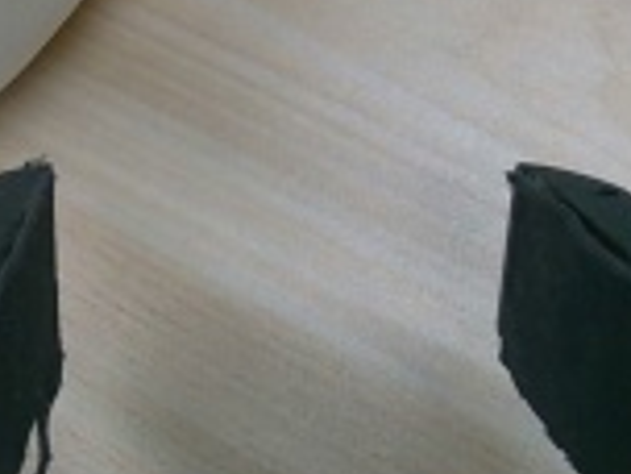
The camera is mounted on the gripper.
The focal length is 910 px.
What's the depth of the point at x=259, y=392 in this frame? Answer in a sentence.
The point at x=259, y=392 has a depth from the camera of 125 millimeters.
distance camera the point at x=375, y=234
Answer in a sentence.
Seen from the camera, the point at x=375, y=234 lies at a depth of 133 millimeters.
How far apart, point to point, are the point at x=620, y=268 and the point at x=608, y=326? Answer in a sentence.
Measured point to point, the point at x=620, y=268 and the point at x=608, y=326 are 5 millimeters apart.
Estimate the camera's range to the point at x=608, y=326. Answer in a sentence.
The point at x=608, y=326 appears at a camera distance of 82 millimeters.
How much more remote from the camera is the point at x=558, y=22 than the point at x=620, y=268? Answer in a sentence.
Depth-wise, the point at x=558, y=22 exceeds the point at x=620, y=268 by 67 millimeters.
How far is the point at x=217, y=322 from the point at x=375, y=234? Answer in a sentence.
The straight-line distance between the point at x=217, y=322 and the point at x=375, y=234 is 26 millimeters.
